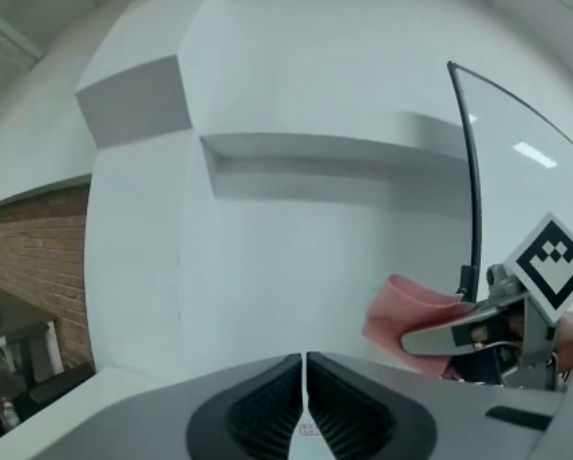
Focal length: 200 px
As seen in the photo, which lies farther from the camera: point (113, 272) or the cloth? point (113, 272)
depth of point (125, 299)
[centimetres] 49.2cm
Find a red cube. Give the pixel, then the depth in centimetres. no red cube in view
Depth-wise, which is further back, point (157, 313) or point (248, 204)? point (248, 204)
